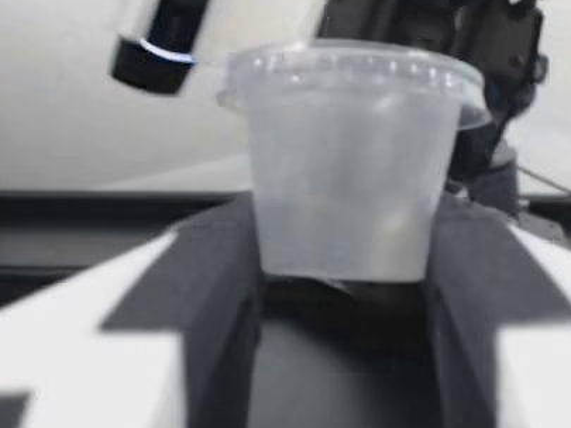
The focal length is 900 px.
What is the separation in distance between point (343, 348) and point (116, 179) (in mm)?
468

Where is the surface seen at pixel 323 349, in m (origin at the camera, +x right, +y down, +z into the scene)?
(0.023, 0.082, 0.548)

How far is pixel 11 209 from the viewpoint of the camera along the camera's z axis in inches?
32.72

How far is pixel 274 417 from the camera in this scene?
1.588 ft

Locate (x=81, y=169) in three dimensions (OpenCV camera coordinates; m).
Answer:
(-0.211, -0.046, 0.948)

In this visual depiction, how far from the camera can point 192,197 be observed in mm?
801

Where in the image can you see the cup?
(355, 168)

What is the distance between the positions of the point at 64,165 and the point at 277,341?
463 millimetres

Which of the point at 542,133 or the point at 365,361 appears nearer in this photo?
the point at 365,361

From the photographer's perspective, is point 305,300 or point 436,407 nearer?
point 436,407

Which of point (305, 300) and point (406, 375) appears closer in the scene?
point (406, 375)

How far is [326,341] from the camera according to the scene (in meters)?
0.558

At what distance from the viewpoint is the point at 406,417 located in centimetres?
47.4

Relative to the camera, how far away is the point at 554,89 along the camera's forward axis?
87.3 centimetres

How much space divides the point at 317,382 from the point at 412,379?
0.175 feet

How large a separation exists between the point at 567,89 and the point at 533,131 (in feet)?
0.178

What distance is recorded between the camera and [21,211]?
2.718 feet

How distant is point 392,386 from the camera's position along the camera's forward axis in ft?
1.656
